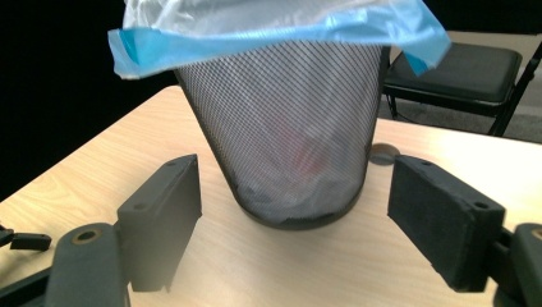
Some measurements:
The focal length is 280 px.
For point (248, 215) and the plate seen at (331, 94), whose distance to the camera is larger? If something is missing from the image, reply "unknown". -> unknown
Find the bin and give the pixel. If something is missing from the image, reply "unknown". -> (281, 128)
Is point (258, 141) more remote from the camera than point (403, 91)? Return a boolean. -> false
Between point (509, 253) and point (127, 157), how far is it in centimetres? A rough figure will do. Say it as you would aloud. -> fifty-six centimetres
